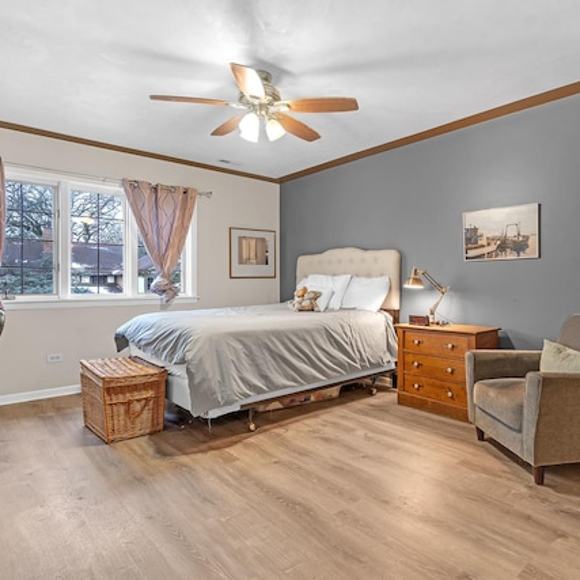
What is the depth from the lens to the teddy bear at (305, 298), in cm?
443.8
